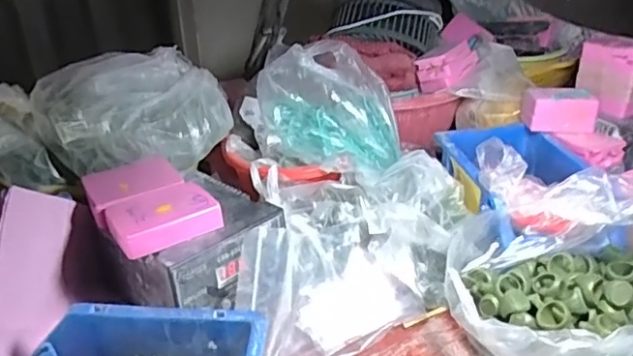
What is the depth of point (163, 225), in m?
0.456
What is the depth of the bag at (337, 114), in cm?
61.1
